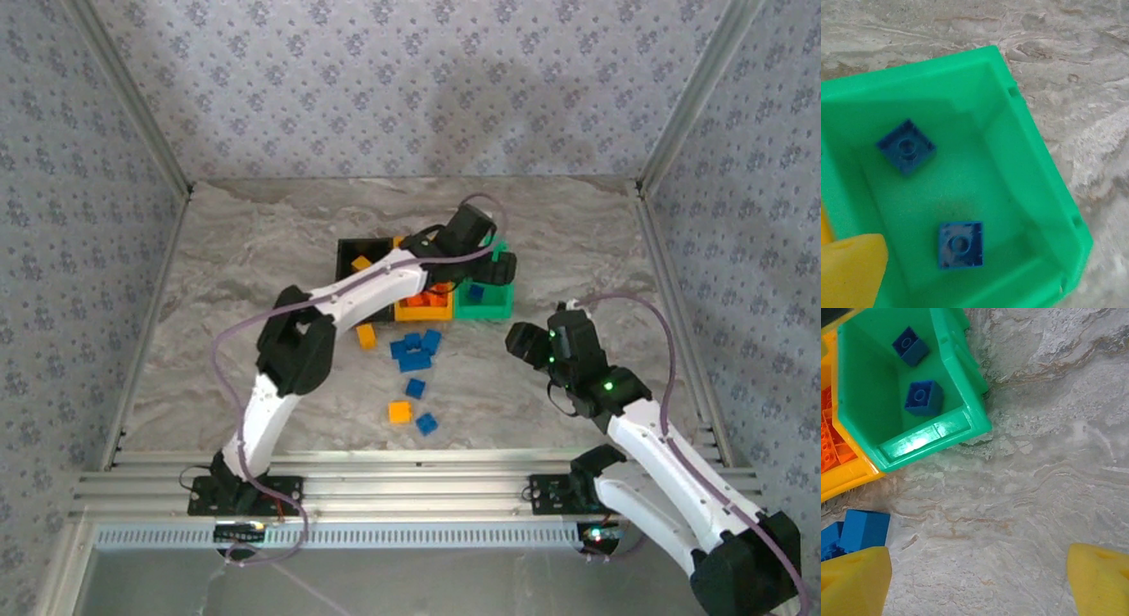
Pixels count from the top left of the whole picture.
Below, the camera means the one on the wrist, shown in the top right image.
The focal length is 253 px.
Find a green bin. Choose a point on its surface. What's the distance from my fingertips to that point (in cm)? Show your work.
Where the fingertips would meet: pixel (1010, 249), depth ≈ 9.3 cm
Green bin: pixel (1010, 167), depth ≈ 19.4 cm
Forward = object depth - fingertip depth = 19.4 - 9.3 = 10.1 cm
Right of the fingertips ≈ 0.1 cm
Down from the fingertips ≈ -2.5 cm
Total distance = √(forward² + right² + down²) = √(10.1² + 0.1² + (-2.5)²) = 10.4 cm
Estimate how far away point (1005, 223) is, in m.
0.214
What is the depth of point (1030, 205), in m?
0.187
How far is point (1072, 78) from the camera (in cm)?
27.6
